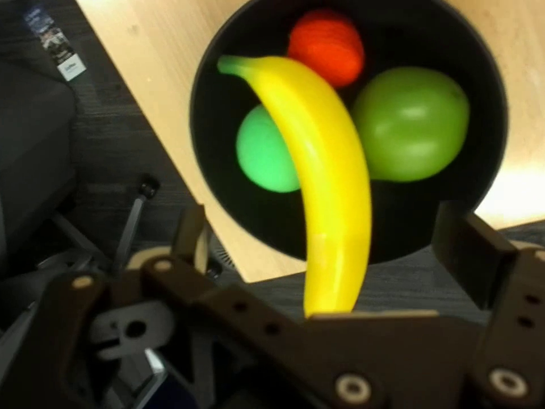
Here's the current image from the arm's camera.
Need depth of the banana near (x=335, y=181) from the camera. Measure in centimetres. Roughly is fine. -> Roughly 22 cm.
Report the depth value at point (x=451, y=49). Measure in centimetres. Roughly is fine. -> Roughly 24 cm.
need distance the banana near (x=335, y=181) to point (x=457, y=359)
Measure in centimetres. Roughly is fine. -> Roughly 14 cm.
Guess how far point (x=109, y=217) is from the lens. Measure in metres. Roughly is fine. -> Roughly 1.47 m.
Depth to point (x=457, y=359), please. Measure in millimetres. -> Roughly 84 mm.
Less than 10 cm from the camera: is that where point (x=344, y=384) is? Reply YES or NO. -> YES.
